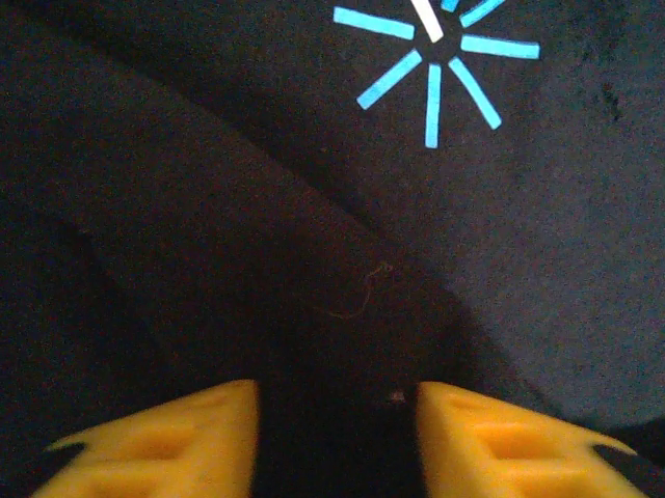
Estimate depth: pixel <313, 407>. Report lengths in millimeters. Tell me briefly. Pixel <313, 407> sits 105 mm from the camera.
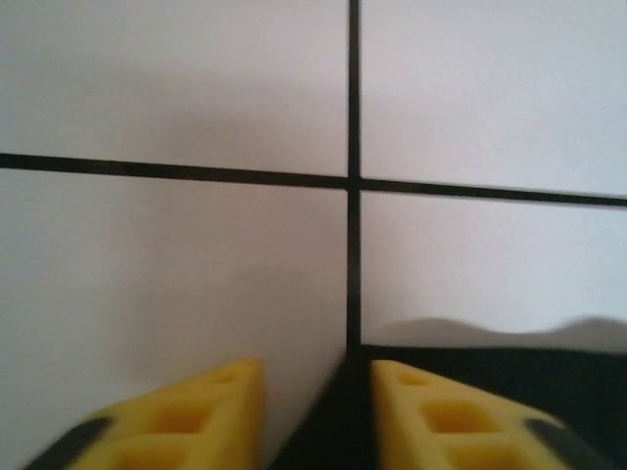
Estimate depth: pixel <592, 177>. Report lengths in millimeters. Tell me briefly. Pixel <592, 177> sits 116 mm from the camera.
